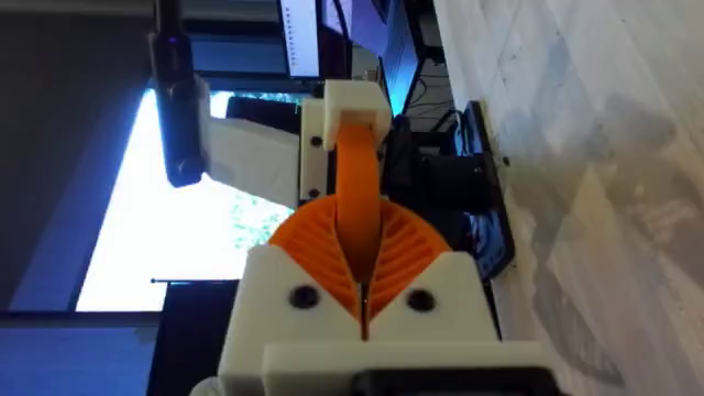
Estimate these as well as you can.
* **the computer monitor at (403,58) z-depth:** 37.7 inches
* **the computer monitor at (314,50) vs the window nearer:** the computer monitor
